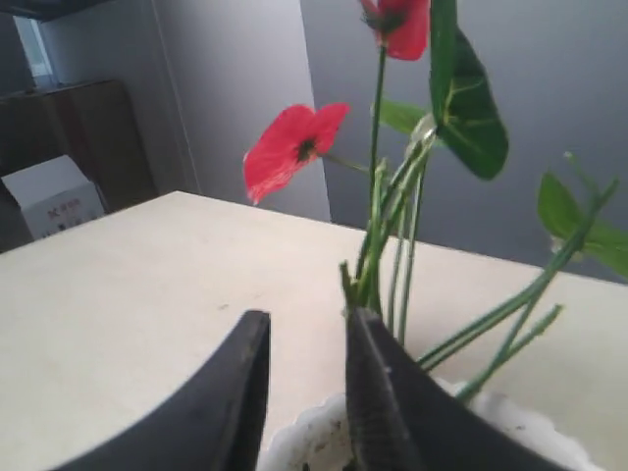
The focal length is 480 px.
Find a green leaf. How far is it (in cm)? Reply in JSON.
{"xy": [472, 130], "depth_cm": 20.1}
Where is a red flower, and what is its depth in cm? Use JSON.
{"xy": [301, 132], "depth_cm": 34.5}
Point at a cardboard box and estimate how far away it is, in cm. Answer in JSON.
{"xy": [53, 198], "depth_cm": 148.3}
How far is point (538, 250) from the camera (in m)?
0.695
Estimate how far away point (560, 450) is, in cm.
16.4
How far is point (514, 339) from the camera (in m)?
0.337
